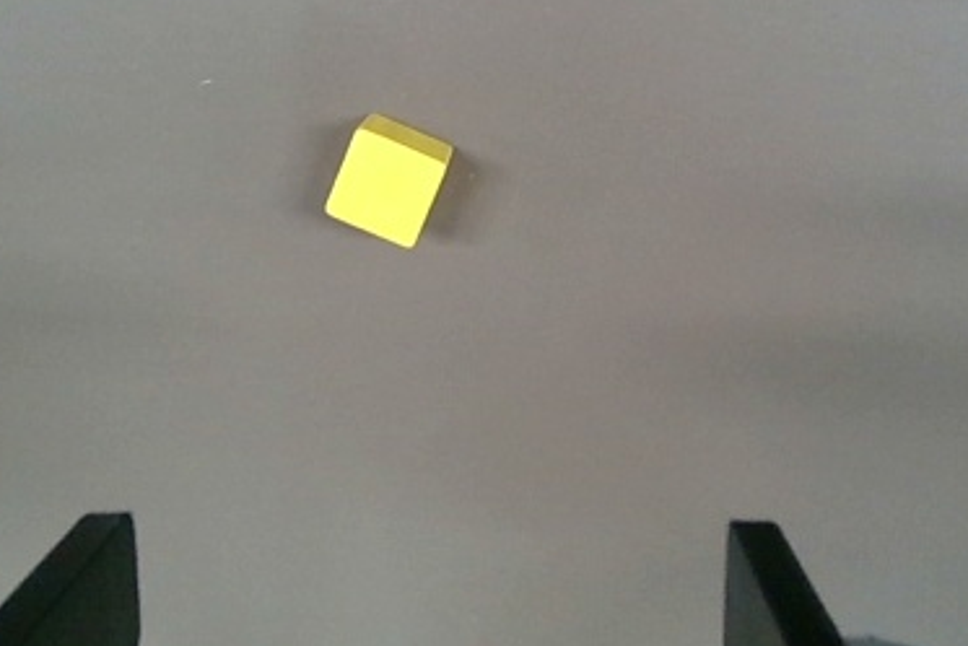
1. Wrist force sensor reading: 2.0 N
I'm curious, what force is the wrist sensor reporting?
The wrist force sensor is reporting 2.0 N.
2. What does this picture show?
It shows a yellow block on a plain grey surface, seen from above between two dark gripper fingers.
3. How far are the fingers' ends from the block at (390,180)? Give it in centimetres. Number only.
35.8
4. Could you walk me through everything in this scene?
A yellow block with slightly rounded edges sits on a plain grey surface, with soft shadows on either side of it. Two dark gripper fingers poke in at the bottom left and bottom right. The rest of the surface is nearly empty, apart from a tiny pale speck near the upper left.
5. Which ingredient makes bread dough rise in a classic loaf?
Yeast
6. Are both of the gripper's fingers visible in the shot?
Yes, both fingers can be seen along the bottom edge.
